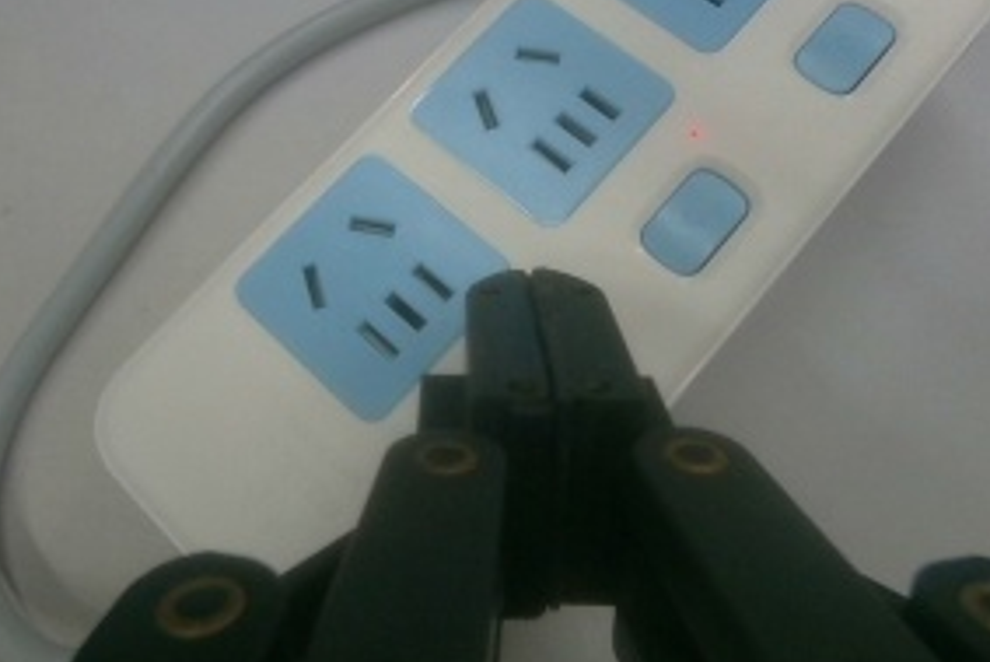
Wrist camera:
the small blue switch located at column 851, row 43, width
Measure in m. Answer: 0.011 metres
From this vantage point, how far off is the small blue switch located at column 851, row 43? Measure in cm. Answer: 13.0 centimetres
